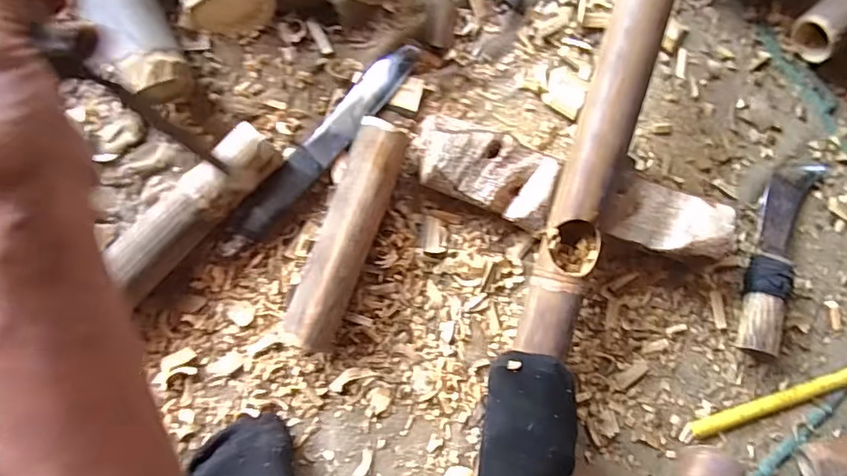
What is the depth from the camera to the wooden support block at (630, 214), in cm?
55.9
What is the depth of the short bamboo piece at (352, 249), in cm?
52.9
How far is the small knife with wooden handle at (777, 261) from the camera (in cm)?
61.4
